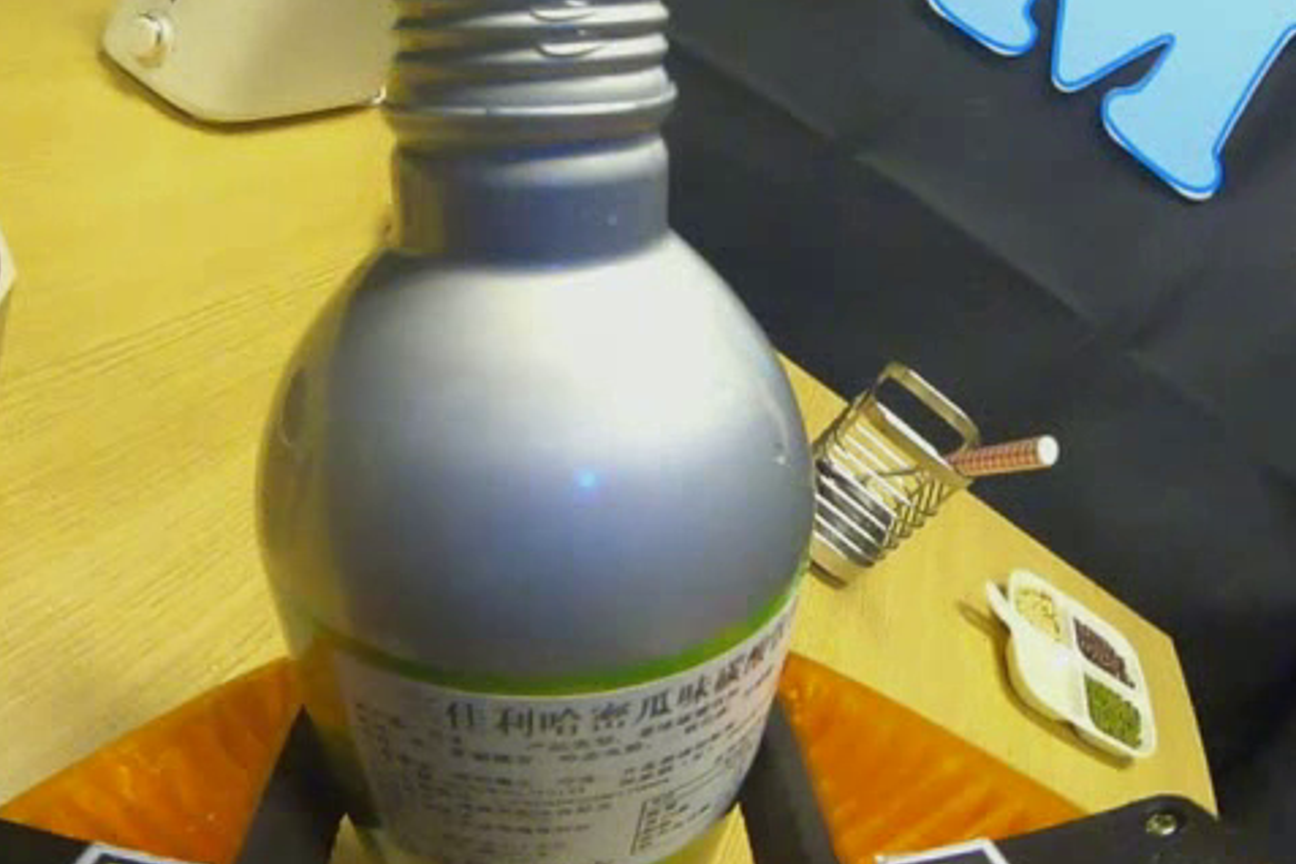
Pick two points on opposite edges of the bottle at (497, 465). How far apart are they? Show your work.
True span: about 5.6 cm
Edges: (262, 465), (811, 465)
Span in the image = 811 - 262 = 549 px
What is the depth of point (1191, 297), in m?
0.635
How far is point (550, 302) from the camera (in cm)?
8.1
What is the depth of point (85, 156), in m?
0.445
